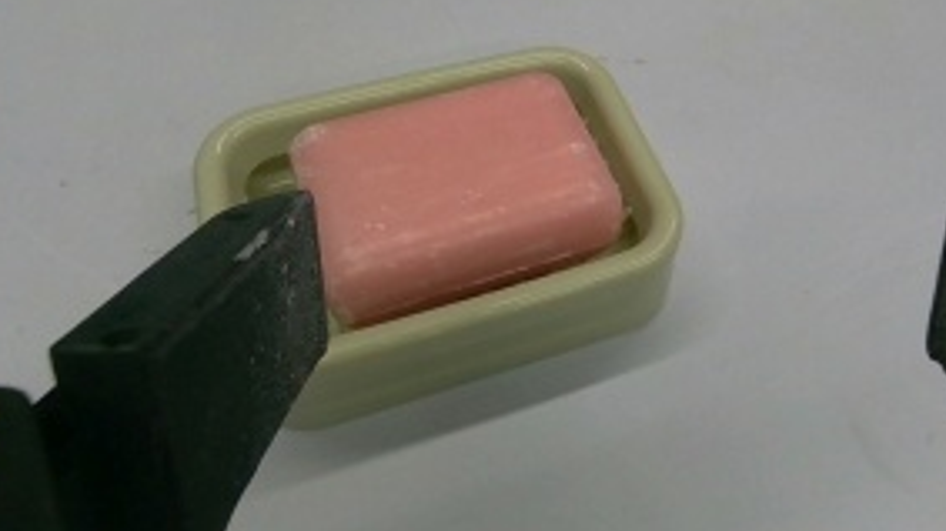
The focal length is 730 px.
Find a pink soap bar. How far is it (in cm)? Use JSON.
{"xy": [459, 178], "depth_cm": 18.0}
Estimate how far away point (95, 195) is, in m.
0.225
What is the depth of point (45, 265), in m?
0.210
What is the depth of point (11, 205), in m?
0.221
